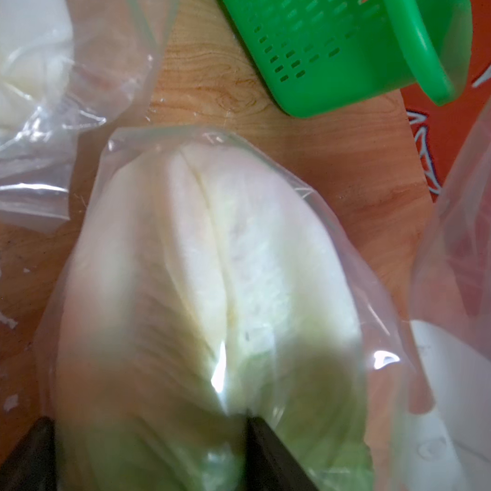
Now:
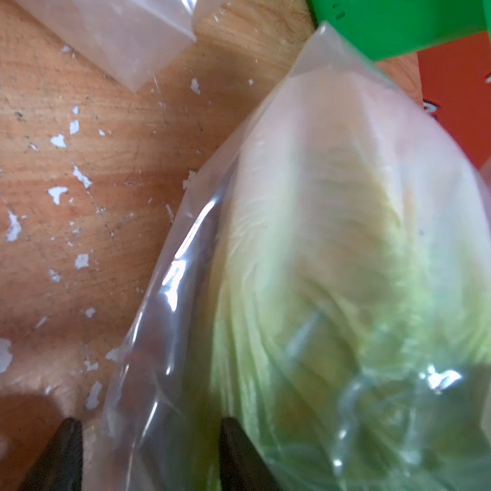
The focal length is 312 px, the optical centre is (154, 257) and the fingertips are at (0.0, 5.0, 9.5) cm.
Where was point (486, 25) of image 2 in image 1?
[414, 77]
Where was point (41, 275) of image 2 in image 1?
out of view
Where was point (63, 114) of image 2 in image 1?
out of view
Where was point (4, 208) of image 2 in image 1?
out of view
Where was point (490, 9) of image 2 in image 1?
[413, 65]
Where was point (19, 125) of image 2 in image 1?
out of view
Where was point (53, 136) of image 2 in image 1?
out of view
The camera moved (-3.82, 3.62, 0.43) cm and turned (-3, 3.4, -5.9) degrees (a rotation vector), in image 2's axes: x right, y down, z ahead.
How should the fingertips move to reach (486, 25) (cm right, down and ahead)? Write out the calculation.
In image 1: (414, 77)
Lens distortion: small
Corrected for the turn = (414, 77) rotated by (3, -3.4, 5.9) degrees = (408, 91)
Disparity in x = 408 − 486 = -78 px
Pixels from centre = 408 − 154 = 254 px
Depth = (focal length × move right − pixels from centre × move ahead) ÷ disparity = (312 × (-3.82) − 254 × 0.43) ÷ (-78) = (-1191.84 − 109.22) ÷ (-78) = -1301.06 ÷ (-78) = 16.7 cm
Right of the camera ≈ 17.8 cm
Down from the camera ≈ -11.7 cm
From the fingertips = (right, down, depth) − fingertips = (17.8, -11.7, 16.7) − (0.0, 5.0, 9.5) = (17.8, -16.7, 7.2) cm
Would the fingertips close on that exact spot? no
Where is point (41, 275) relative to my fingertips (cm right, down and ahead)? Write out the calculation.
In image 1: out of view, so can't triangulate
Depth ≈ 9.8 cm
Right of the camera = (x − centre x) × depth ÷ focal length = (41 − 154) × 9.8 ÷ 312 = -3.5 cm
Down from the camera = (y − centre y) × depth ÷ focal length = (275 − 257) × 9.8 ÷ 312 = 0.6 cm
From the fingertips = (right, down, depth) − fingertips = (-3.5, 0.6, 9.8) − (0.0, 5.0, 9.5) = (-3.5, -4.4, 0.3) cm
Would the fingertips close on that exact spot? no
